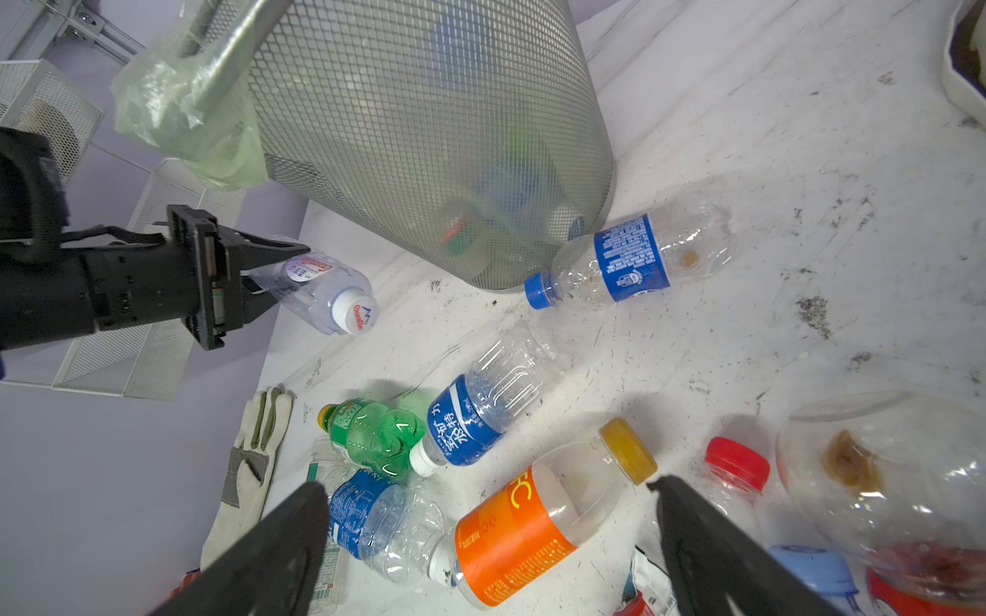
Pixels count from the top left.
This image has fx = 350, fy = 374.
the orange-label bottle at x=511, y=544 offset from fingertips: 1.8 cm right, 15.5 cm down, 7.6 cm forward
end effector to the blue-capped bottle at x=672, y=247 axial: 16.8 cm
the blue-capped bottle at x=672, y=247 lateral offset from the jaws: 13.3 cm right
